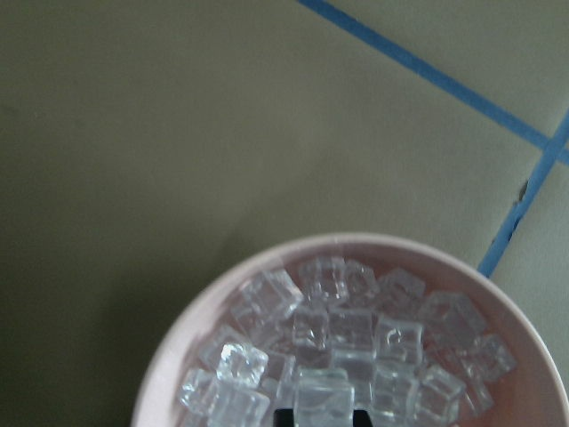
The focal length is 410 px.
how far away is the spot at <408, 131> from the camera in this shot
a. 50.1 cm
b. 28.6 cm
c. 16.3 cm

b. 28.6 cm

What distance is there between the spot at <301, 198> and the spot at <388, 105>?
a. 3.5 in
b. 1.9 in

a. 3.5 in

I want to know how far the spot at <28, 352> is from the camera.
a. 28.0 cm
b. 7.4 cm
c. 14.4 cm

a. 28.0 cm

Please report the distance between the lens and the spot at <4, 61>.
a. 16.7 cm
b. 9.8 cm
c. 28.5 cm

c. 28.5 cm

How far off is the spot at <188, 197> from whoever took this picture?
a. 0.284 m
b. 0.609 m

a. 0.284 m

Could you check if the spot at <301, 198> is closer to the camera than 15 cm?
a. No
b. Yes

a. No

